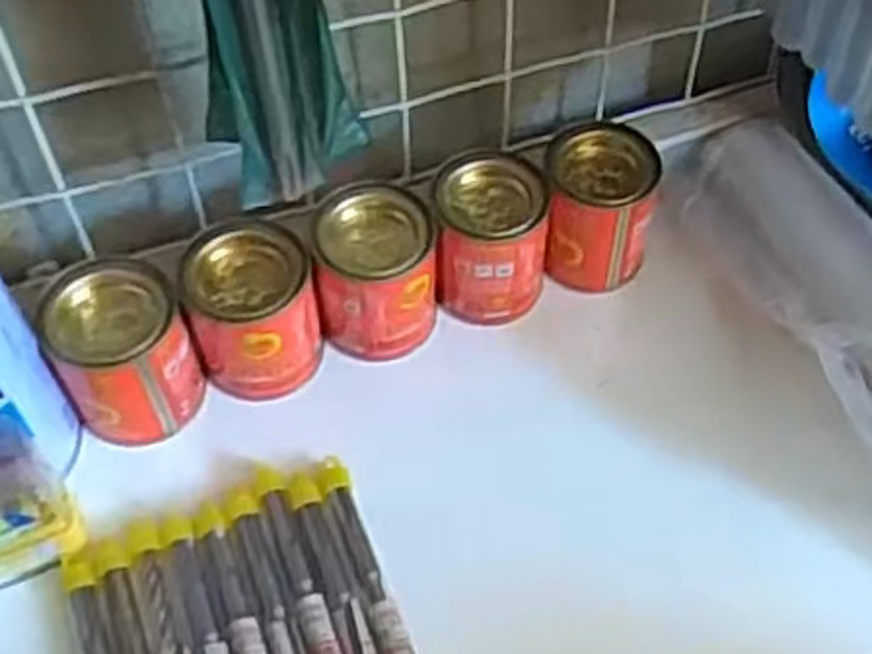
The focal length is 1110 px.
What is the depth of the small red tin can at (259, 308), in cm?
49.9
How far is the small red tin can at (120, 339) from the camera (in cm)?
48.2
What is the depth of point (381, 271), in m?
0.493
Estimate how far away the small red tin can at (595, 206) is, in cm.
55.3
